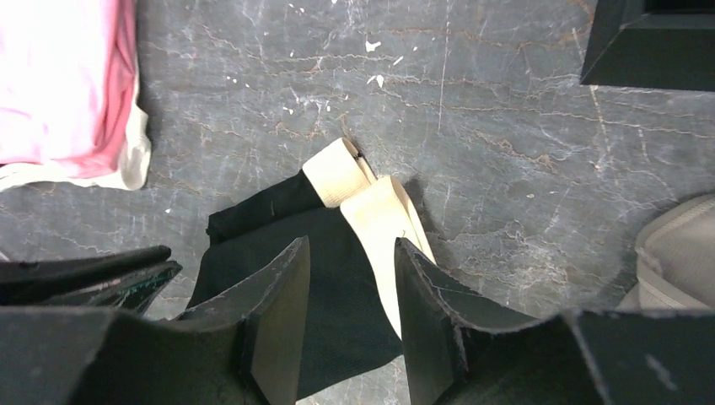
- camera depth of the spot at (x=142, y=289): 24.7 centimetres
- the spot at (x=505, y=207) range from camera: 22.2 centimetres
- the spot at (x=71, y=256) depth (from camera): 38.4 centimetres
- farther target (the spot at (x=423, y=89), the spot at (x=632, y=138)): the spot at (x=423, y=89)
